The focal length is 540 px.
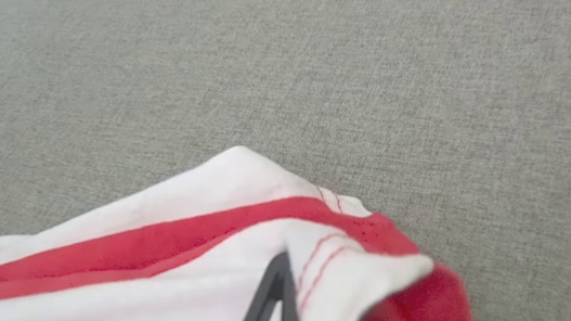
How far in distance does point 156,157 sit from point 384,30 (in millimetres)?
108

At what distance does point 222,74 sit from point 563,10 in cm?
13.9

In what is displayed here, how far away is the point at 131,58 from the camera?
275 mm

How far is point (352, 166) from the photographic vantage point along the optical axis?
0.19 meters

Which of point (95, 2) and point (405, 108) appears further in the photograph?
point (95, 2)

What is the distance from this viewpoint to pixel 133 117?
24.8cm

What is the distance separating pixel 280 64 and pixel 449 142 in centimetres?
8.5

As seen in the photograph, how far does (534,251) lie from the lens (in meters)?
0.15

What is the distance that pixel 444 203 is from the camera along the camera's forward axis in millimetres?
166

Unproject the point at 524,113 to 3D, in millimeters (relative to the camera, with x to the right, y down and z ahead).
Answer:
(79, -16, 174)

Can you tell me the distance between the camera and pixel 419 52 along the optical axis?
0.677ft

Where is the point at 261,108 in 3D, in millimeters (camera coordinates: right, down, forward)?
(-9, -21, 219)

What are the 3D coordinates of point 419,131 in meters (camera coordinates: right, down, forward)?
(0.047, -0.010, 0.185)

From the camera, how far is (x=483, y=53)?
0.641ft

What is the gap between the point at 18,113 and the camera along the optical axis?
0.940ft

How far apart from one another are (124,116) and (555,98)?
0.591 ft

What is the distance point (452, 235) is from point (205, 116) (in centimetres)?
11.7

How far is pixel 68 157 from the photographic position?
25.1 centimetres

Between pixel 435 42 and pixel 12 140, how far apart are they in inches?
8.27

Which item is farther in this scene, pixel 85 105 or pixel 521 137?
pixel 85 105

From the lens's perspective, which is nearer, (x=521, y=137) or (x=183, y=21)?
(x=521, y=137)
